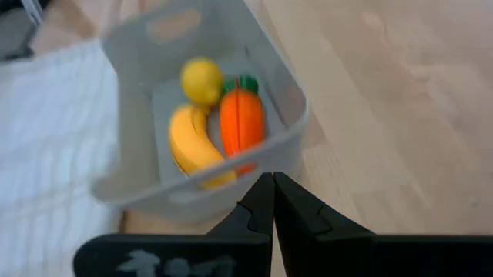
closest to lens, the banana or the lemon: the banana
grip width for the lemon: 3.7 cm
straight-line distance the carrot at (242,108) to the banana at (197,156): 5.0 cm
